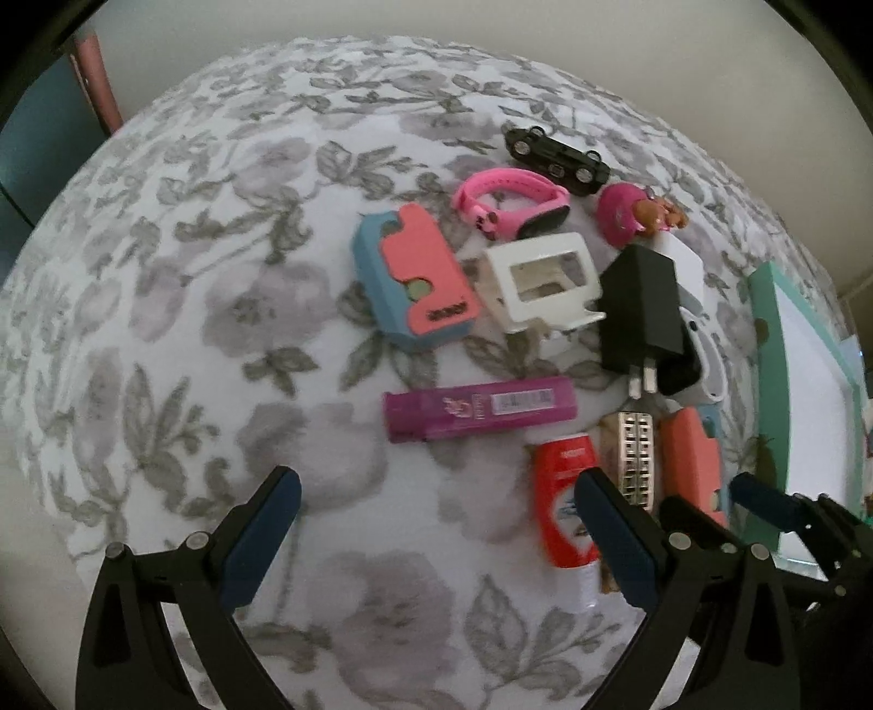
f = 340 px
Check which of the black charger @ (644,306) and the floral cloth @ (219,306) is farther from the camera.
Probably the floral cloth.

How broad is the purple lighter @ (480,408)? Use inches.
About 0.8 inches.

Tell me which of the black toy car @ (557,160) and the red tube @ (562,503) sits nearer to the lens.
The red tube, it seems.

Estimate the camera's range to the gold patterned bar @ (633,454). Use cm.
12.5 centimetres, roughly.

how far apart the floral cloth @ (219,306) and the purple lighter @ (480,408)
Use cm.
Straight line: 14.2 centimetres.

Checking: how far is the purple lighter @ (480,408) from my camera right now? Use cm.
Depth: 13.1 centimetres.

